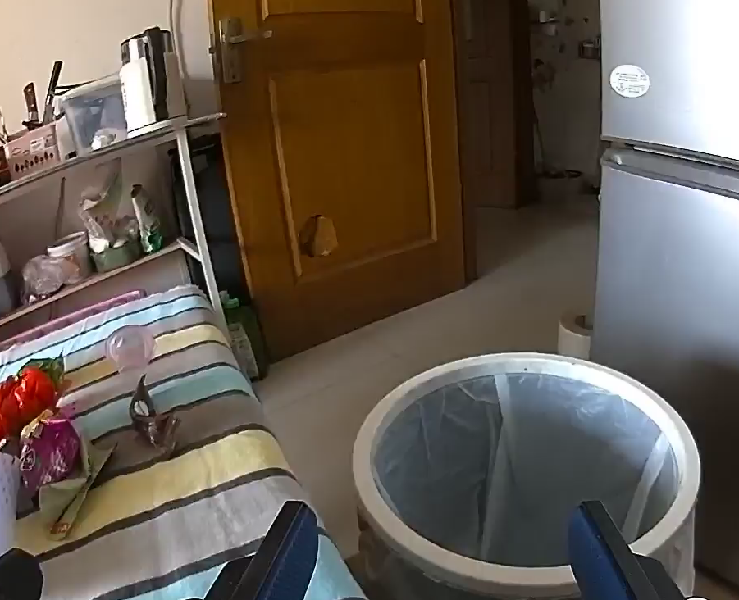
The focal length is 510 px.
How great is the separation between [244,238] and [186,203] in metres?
0.229

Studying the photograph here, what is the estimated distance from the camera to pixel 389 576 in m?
0.278

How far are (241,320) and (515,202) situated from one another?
2.065m

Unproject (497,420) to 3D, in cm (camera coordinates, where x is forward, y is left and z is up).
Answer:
(43.0, -11.3, -10.6)

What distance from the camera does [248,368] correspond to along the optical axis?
4.396 ft

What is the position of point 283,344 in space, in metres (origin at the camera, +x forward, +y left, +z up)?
(1.461, 0.252, -0.125)

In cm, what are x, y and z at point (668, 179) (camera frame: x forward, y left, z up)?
(52.8, -35.3, 16.2)

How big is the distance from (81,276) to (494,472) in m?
1.262

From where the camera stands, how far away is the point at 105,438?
0.320m

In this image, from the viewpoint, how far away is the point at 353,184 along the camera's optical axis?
1.460 m

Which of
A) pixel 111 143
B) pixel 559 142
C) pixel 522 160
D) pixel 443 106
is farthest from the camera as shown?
pixel 559 142

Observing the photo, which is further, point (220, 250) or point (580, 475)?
point (220, 250)

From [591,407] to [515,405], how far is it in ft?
0.223

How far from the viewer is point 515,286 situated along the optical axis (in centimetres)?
177.9

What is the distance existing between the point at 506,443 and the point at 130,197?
49.79 inches

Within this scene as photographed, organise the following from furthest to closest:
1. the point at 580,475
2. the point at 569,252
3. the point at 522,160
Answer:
the point at 522,160
the point at 569,252
the point at 580,475

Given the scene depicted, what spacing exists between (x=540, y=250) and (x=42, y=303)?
75.70 inches

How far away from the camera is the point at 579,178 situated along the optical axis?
3.089 meters

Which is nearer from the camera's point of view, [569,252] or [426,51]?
[426,51]

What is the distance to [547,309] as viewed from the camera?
1.591 meters

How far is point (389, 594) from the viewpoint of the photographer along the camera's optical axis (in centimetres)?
28.5

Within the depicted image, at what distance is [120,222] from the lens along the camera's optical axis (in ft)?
4.220
